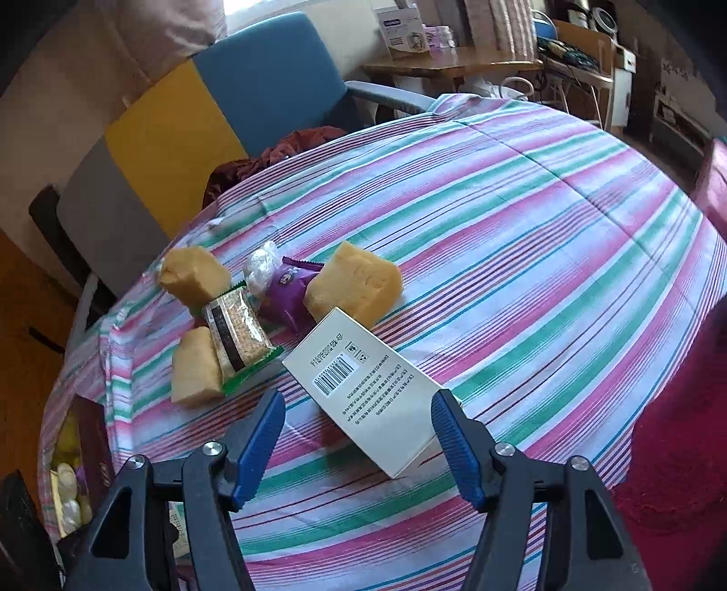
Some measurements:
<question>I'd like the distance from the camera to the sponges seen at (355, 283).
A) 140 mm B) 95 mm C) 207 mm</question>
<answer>C</answer>
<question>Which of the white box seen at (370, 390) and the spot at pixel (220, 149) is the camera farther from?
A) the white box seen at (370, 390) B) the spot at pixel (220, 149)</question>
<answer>B</answer>
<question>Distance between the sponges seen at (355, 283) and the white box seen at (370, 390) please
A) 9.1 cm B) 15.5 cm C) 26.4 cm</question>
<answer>A</answer>
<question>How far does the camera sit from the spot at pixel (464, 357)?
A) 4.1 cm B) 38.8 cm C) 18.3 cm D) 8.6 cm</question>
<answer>C</answer>
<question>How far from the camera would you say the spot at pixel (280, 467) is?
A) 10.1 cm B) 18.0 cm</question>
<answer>B</answer>
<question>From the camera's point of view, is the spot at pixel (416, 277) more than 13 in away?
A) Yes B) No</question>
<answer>B</answer>
